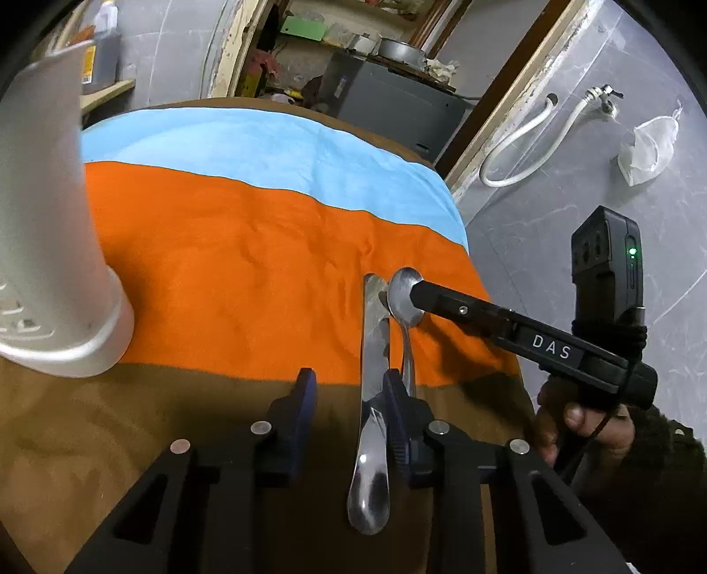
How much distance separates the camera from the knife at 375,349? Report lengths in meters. ~0.155 m
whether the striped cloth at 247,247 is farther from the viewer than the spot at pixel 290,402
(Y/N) Y
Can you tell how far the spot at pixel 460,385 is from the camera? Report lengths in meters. ~0.169 m
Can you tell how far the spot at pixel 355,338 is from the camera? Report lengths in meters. ~0.155 m
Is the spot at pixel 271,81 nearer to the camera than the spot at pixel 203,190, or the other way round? the spot at pixel 203,190
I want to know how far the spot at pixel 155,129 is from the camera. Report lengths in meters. ~0.171 m
